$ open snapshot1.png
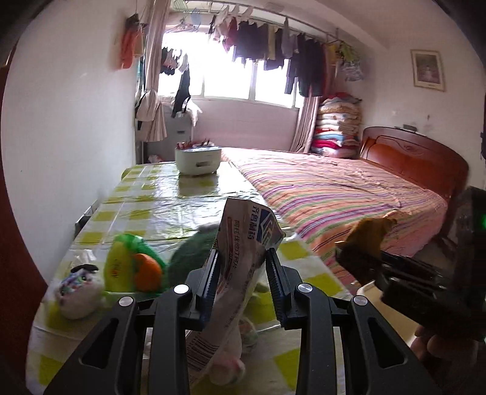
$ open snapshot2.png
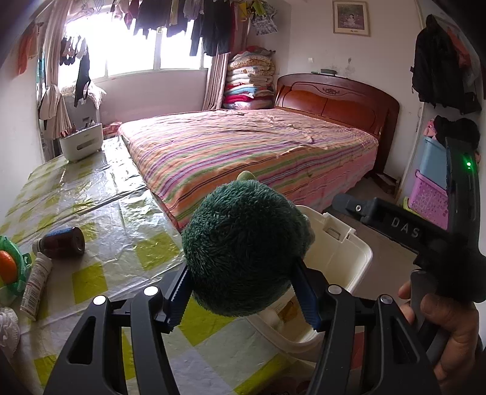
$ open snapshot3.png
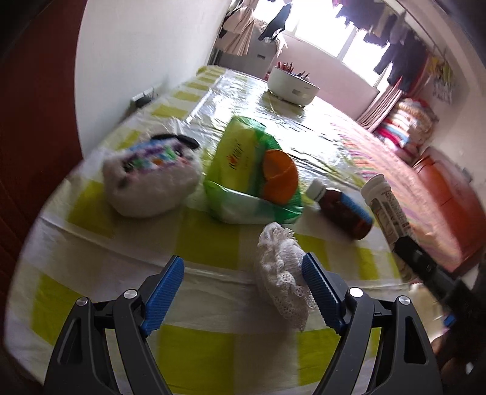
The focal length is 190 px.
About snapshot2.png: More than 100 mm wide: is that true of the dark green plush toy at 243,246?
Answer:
No
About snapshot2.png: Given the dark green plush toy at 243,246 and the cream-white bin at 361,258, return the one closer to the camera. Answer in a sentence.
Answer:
Between the dark green plush toy at 243,246 and the cream-white bin at 361,258, the lens is nearest to the dark green plush toy.
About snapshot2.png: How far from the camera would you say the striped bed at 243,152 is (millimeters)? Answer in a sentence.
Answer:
The camera is separated from the striped bed at 243,152 by 540 mm.
